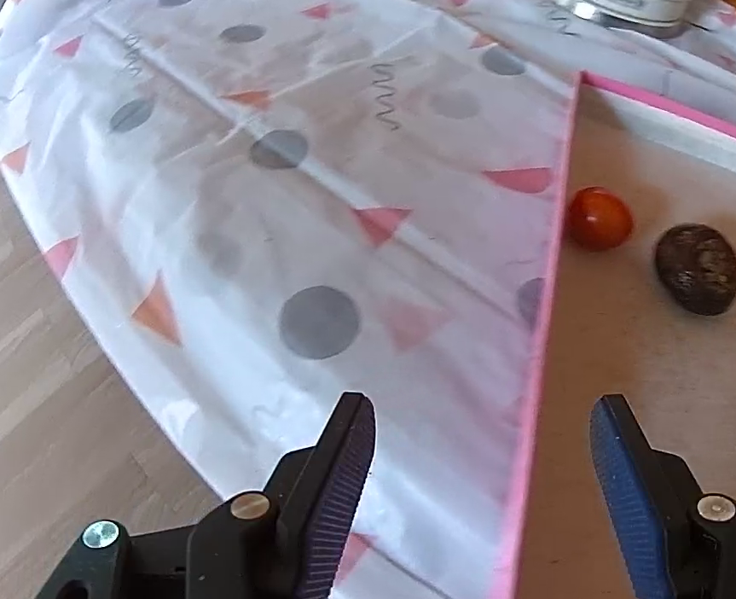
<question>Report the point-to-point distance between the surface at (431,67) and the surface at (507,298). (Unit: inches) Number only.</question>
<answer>7.2</answer>
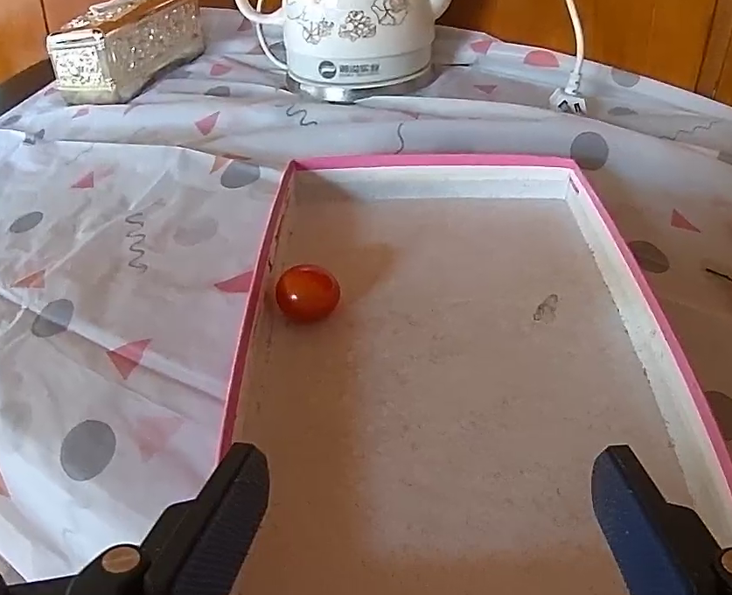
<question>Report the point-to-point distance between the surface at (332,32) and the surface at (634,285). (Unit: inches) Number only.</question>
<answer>13.5</answer>
